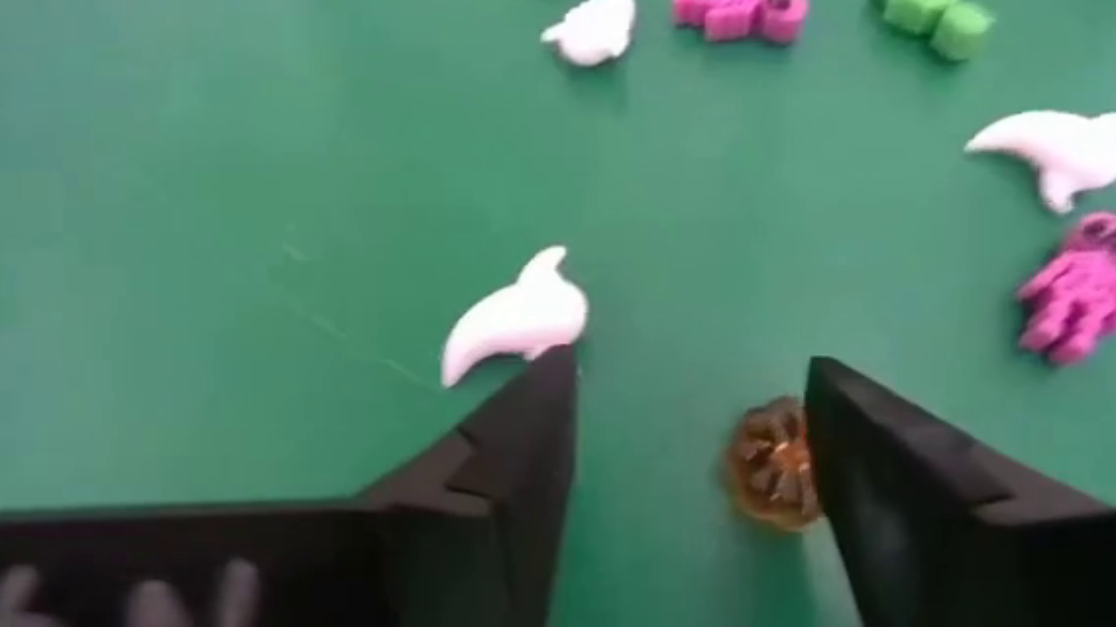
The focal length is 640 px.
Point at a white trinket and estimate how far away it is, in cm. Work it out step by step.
Position in the image: (515, 315)
Edges: (445, 341), (578, 288)
Apparent size = √((578 - 445)² + (341 - 288)²) = 143 px
Real size ≈ 3.0 cm
Depth = focal length · real size / apparent size = 640 · 3.0 / 143 = 13.4 cm
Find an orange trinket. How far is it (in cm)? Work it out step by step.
Position in the image: (771, 466)
Edges: (757, 408), (779, 530)
Apparent size = √((779 - 757)² + (530 - 408)²) = 124 px
Real size ≈ 2.3 cm
Depth = focal length · real size / apparent size = 640 · 2.3 / 124 = 11.9 cm
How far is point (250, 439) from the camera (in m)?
0.128
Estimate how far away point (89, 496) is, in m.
0.123
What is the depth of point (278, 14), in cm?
18.3
